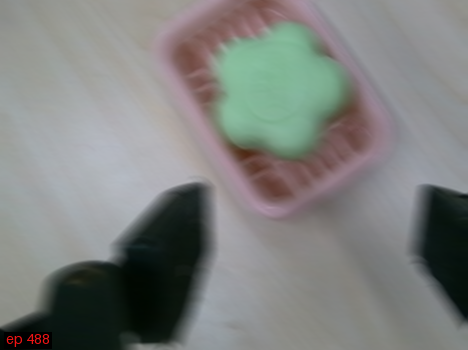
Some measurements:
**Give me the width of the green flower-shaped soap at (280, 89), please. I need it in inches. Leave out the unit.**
2.5

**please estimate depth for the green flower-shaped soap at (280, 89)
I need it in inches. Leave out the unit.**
5.9

